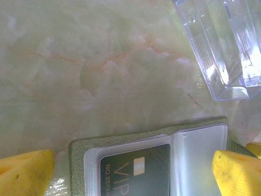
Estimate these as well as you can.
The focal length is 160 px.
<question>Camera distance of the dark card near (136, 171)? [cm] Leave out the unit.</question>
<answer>10.9</answer>
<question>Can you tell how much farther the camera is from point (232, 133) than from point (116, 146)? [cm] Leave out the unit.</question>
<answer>7.3</answer>
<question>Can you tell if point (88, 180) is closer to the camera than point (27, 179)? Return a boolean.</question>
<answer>false</answer>
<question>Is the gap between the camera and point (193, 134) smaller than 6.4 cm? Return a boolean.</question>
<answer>false</answer>
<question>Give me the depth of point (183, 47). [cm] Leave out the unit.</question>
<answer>14.2</answer>
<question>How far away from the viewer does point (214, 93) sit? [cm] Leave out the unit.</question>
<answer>16.2</answer>
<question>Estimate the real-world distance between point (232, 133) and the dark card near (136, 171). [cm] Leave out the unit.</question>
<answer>13.0</answer>
